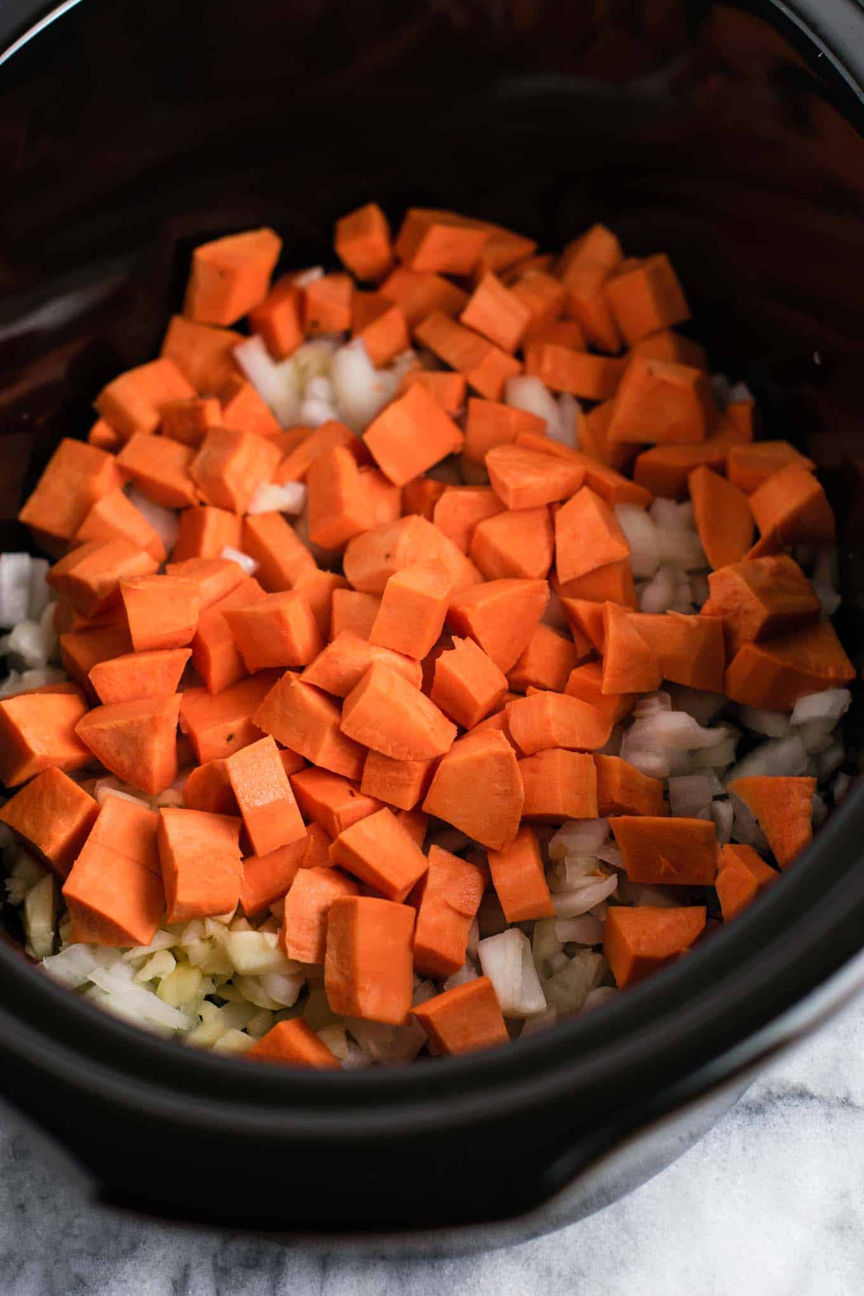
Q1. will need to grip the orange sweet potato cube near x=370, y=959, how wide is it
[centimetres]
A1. approx. 1.9 centimetres

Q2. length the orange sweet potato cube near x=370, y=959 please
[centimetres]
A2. approx. 2.7 centimetres

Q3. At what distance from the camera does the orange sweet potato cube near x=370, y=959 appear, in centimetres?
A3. approx. 35.3 centimetres

